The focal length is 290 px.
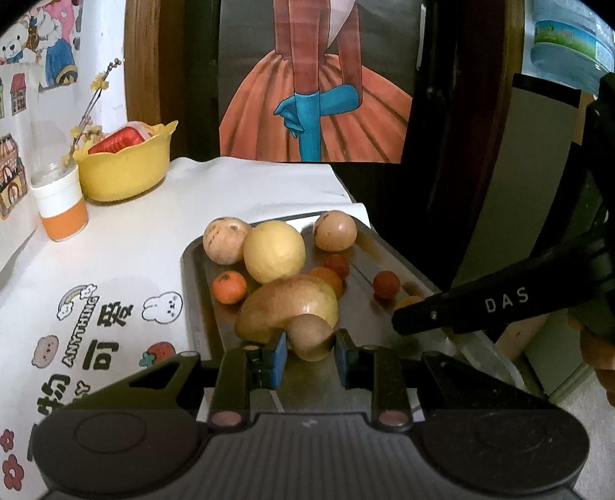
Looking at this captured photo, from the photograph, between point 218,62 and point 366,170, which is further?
point 366,170

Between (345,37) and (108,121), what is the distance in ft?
2.158

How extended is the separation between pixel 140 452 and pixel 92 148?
493 millimetres

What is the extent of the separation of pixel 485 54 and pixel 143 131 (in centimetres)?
88.3

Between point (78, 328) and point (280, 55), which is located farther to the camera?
point (280, 55)

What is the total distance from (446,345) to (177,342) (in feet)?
0.704

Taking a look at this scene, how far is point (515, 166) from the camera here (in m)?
0.553

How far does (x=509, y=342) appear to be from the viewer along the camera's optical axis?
0.718 metres

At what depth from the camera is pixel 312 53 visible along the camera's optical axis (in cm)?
63.3

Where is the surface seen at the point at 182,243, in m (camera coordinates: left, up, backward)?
(0.150, 0.027, -0.312)

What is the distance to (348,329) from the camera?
22.2cm

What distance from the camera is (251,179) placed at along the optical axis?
18.75 inches

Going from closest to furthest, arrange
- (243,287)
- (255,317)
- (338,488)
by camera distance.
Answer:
(338,488), (255,317), (243,287)

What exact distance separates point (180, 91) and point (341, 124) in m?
0.478

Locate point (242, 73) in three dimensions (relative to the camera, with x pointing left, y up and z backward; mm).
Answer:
(183, 526, -630)

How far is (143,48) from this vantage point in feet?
1.218

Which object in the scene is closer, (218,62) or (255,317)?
(255,317)

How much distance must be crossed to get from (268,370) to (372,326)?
0.445 feet

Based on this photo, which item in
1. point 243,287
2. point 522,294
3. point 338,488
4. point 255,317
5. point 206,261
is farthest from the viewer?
point 206,261

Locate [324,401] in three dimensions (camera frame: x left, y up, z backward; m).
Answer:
(-0.010, -0.088, -0.173)

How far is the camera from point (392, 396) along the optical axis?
0.226 feet

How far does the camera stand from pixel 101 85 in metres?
0.271

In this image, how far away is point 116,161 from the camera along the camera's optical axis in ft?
1.072
